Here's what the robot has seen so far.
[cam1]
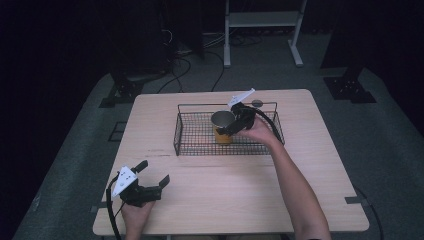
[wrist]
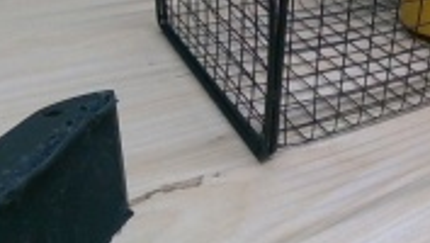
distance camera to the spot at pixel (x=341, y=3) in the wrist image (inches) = 14.4
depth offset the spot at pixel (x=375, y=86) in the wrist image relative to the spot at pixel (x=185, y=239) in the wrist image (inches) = 2.6
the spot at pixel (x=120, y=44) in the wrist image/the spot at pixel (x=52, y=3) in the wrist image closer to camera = spot at pixel (x=120, y=44) in the wrist image
